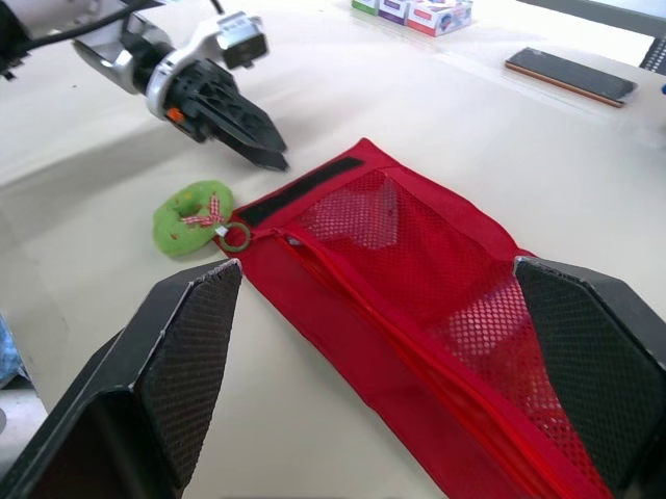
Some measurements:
depth at the zipper at (393, 335) (mm) = 249
the surface at (77, 336) distance from viewpoint (mm) = 256
spatial distance the surface at (77, 336) to the zipper at (393, 335) (mm) = 204
the surface at (486, 206)/the surface at (393, 315) farther from lens = surface at (486, 206)
real distance the surface at (393, 315) to the surface at (370, 195) (mm) = 115
range to the surface at (9, 31) (mm) = 278
